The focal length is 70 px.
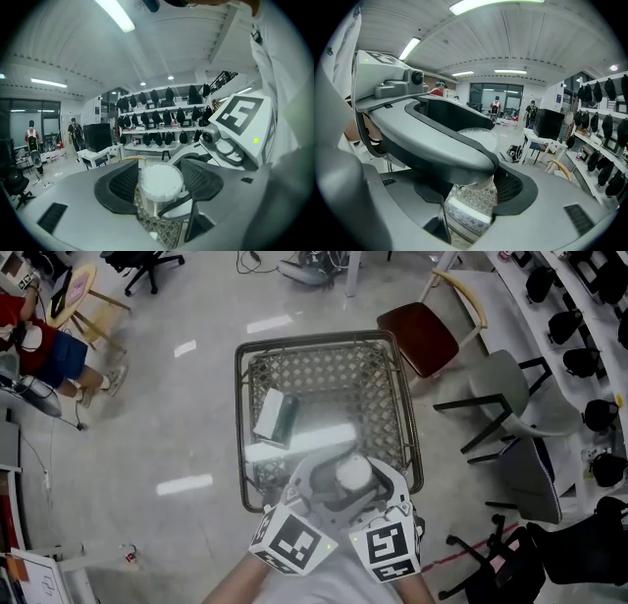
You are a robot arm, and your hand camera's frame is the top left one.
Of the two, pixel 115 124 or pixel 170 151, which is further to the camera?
pixel 115 124

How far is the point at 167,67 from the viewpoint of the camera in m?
1.927

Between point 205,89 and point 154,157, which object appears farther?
point 154,157

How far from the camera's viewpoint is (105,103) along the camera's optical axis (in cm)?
450.2

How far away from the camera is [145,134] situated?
56.45 inches

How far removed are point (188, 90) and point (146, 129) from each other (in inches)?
49.28

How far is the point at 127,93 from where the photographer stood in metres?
6.654

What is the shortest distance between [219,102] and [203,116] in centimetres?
549.4

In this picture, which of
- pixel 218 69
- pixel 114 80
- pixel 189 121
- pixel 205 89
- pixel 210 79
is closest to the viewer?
pixel 205 89

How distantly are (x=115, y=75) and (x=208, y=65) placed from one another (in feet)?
9.599

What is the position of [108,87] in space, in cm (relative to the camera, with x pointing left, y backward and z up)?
(201.2, -251.2, 149.5)

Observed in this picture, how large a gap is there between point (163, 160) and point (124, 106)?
55.65 inches

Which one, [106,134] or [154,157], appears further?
[154,157]

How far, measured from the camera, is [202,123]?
1.257m

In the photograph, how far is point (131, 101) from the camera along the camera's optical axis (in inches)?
58.09

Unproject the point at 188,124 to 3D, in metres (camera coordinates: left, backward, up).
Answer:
(-0.586, -1.412, 0.006)

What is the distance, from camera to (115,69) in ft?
5.624

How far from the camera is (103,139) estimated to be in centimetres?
111.7

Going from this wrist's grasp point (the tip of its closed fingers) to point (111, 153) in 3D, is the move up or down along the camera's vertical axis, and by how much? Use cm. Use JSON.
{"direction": "down", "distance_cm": 47.3}

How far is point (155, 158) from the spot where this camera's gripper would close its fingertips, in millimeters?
2014

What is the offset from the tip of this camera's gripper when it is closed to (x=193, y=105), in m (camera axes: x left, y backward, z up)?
(-0.615, -1.117, 0.400)

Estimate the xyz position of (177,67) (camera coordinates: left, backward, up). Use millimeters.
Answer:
(-564, -1922, 1771)

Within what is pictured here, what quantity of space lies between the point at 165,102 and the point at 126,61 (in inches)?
61.49

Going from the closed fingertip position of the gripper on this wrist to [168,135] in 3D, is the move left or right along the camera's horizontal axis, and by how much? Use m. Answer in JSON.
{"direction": "right", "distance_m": 0.173}

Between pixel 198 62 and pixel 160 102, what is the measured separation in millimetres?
1738

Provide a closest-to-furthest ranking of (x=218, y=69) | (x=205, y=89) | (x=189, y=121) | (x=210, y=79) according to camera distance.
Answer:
(x=205, y=89) → (x=189, y=121) → (x=218, y=69) → (x=210, y=79)

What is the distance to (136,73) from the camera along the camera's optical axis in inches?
81.47
